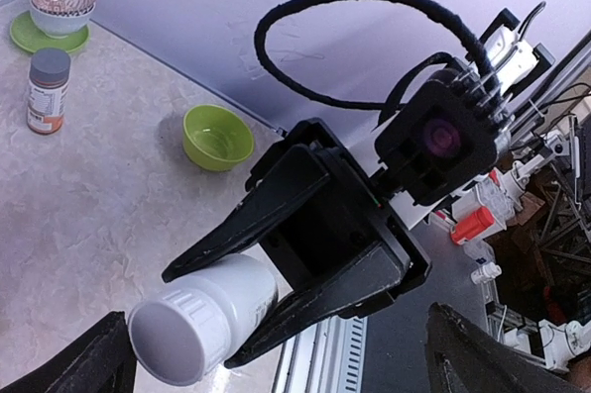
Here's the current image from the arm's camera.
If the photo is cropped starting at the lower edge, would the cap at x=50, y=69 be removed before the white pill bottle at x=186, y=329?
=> no
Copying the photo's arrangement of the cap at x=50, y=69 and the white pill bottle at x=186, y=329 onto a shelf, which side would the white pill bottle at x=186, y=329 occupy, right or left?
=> right
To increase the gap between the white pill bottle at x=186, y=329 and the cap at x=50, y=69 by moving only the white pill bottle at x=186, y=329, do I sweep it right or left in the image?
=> right
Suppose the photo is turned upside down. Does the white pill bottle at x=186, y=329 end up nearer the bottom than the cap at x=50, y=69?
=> no
